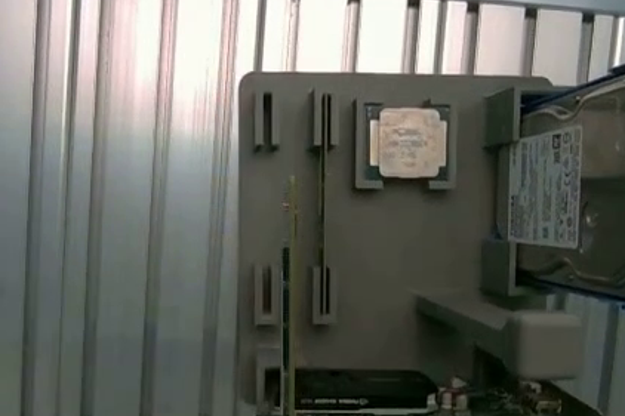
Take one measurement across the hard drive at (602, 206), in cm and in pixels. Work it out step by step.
Real size ≈ 10.2 cm
Endpoints: (602, 82), (602, 293)
Size in pixels = 293 - 82 = 211 px
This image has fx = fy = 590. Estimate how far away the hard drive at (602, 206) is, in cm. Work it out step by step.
Depth = focal length × real size / size in pixels = 590 × 10.2 / 211 = 28.5 cm
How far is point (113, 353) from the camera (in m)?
0.386
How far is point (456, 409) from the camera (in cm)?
32.1
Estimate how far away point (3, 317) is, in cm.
38.2
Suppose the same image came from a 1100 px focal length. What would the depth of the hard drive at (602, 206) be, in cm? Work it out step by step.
Depth = focal length × real size / size in pixels = 1100 × 10.2 / 211 = 53.2 cm
